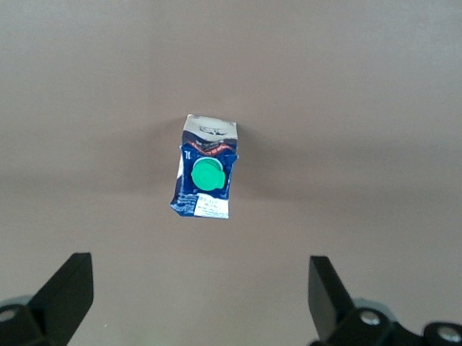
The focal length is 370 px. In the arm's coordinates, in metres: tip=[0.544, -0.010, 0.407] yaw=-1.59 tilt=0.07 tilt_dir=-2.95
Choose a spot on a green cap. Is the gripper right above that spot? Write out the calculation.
Green cap: at (208, 174)
Going straight down, the gripper lands at: (214, 129)
Gap right in the picture ≈ -0.005 m
Gap up in the picture ≈ -0.024 m
Picture right, in the arm's axes = (cos(yaw), sin(yaw)) = (cos(-1.59), sin(-1.59)) = (-0.019, -1.000)
Picture up, in the arm's axes = (-sin(yaw), cos(yaw)) = (1.000, -0.019)
Move = gap right × picture right + gap up × picture up = -0.005 × (-0.019, -1.000) + (-0.024) × (1.000, -0.019) = (-0.024, 0.005) m
Target = tip + move = (0.544, -0.010) + (-0.024, 0.005) = (0.520, -0.005) m
Distance to move = √((-0.024)² + 0.005²) = 0.025 m
Lined up (within 0.02 m)? 0.025 ≥ 0.02, so no
